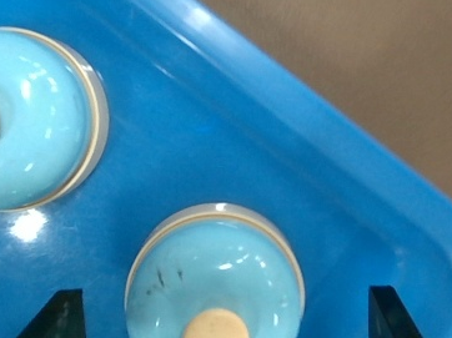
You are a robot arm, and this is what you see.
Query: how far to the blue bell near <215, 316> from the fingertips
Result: From the fingertips, the distance to the blue bell near <215, 316> comes to 1.9 centimetres.
